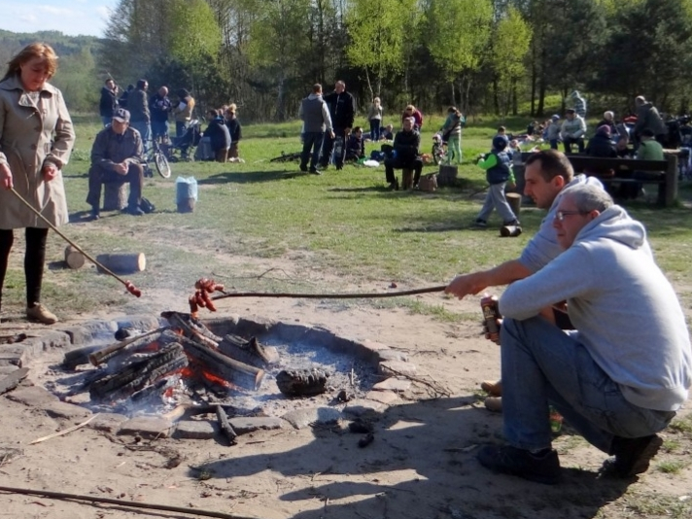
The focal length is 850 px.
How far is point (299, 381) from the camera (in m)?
4.49
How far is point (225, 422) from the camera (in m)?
3.84
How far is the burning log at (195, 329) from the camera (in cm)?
488.7
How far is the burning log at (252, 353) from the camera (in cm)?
486.3
